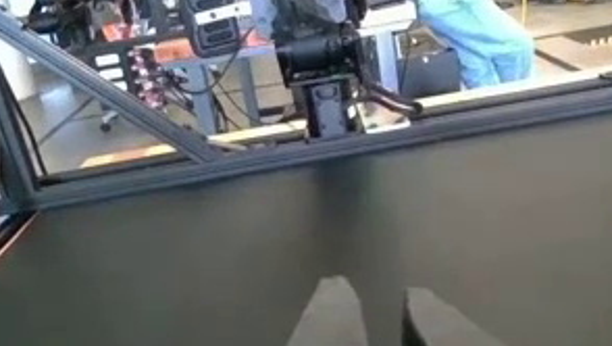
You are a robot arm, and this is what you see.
### Find the distance between the surface at (x=465, y=153) and the camera.
71.4 centimetres

### If I'm looking through this camera, how far away is the surface at (x=492, y=99)?
84.1 centimetres

### Between the surface at (x=492, y=99) and the surface at (x=415, y=232), what's the distance?
35.0 centimetres

